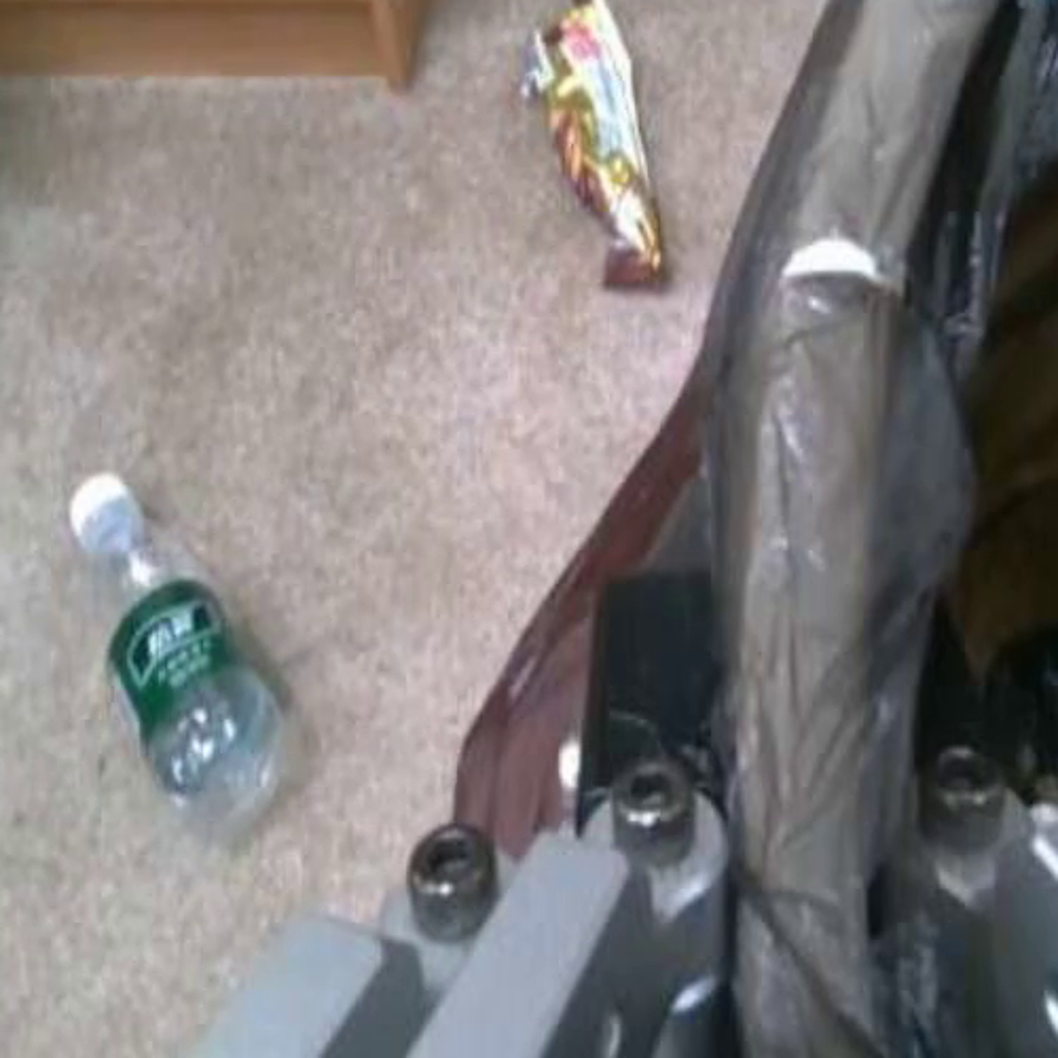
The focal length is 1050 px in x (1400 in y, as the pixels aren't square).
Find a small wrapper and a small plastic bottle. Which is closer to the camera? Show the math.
Small wrapper: pixel (578, 62), depth ~ 74.6 cm
Small plastic bottle: pixel (197, 703), depth ~ 51.8 cm
Compare the depths: 51.8 < 74.6
Closer: small plastic bottle
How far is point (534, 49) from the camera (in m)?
0.766
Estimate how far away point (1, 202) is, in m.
0.747
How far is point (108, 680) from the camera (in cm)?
59.0
